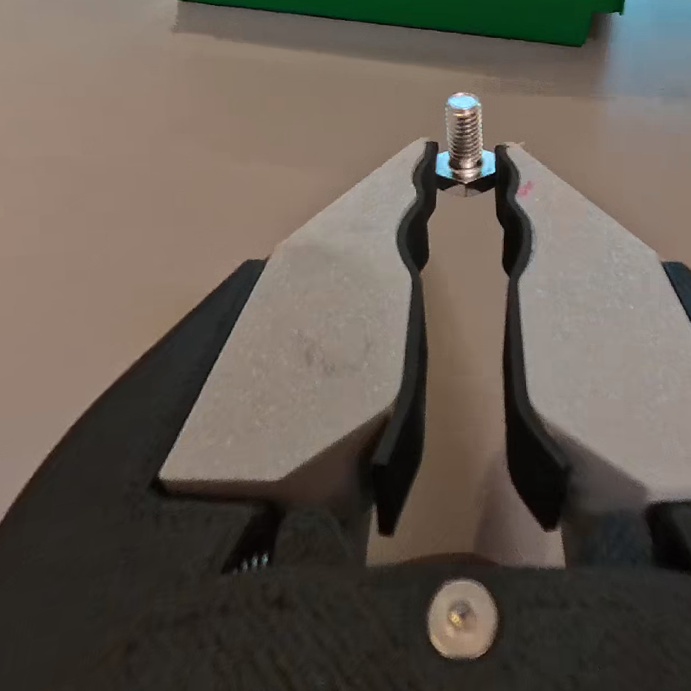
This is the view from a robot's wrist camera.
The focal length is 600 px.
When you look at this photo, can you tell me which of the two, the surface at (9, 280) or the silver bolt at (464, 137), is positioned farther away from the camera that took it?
The surface at (9, 280)
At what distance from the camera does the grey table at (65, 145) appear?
312 mm
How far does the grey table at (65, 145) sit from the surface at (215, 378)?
279 mm
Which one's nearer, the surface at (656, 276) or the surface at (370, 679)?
The surface at (370, 679)
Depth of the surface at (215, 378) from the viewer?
83 mm
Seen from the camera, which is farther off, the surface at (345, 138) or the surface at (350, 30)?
The surface at (350, 30)
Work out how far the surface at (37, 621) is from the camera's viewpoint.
67 mm
